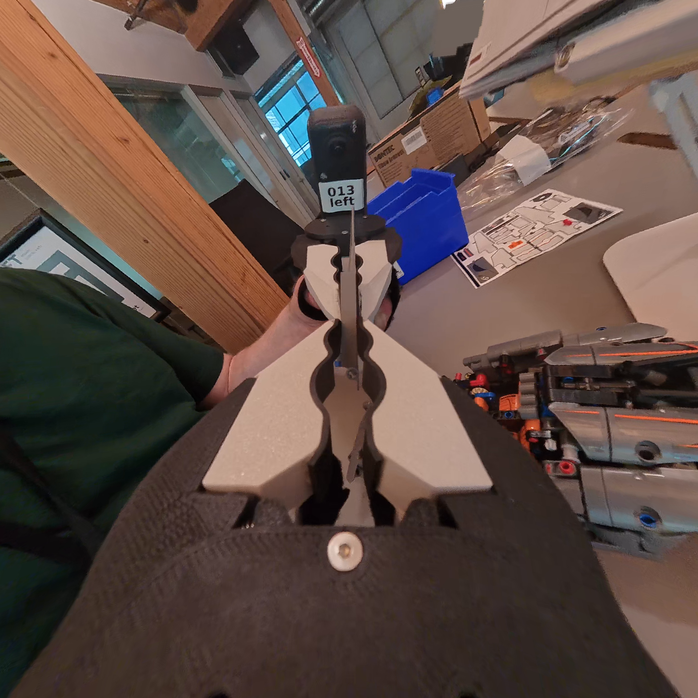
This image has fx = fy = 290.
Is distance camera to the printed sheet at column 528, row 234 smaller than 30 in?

yep

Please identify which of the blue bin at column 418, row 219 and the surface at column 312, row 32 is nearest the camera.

I'd say the blue bin at column 418, row 219.

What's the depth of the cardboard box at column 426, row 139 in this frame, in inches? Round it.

Maybe 30 in.

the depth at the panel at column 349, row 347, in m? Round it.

0.14 m.

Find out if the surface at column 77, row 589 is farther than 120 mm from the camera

yep

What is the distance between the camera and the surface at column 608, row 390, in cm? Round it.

It's roughly 15 cm from the lens.

